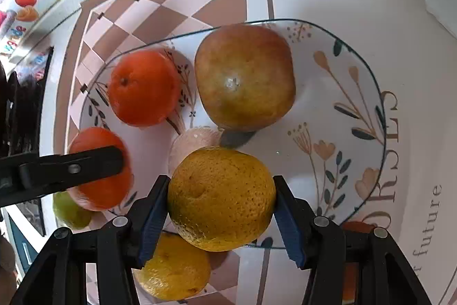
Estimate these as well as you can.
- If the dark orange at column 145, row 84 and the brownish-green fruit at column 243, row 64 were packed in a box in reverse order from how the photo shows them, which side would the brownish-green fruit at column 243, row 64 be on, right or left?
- Left.
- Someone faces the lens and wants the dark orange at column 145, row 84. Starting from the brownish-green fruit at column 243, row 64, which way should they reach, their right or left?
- Right.
